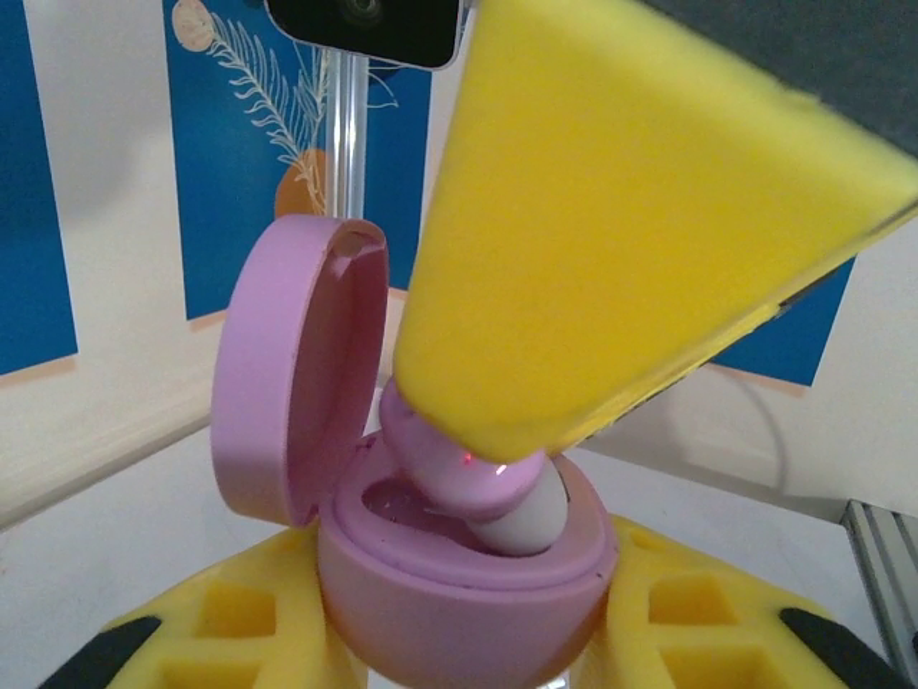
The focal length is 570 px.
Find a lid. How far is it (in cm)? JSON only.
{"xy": [294, 279], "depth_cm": 6.3}
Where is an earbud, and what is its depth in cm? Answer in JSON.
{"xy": [511, 505], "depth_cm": 6.4}
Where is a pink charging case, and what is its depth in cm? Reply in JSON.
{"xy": [438, 610], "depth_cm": 5.9}
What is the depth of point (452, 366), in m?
0.049
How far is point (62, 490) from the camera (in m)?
0.553
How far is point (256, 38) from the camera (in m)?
0.644
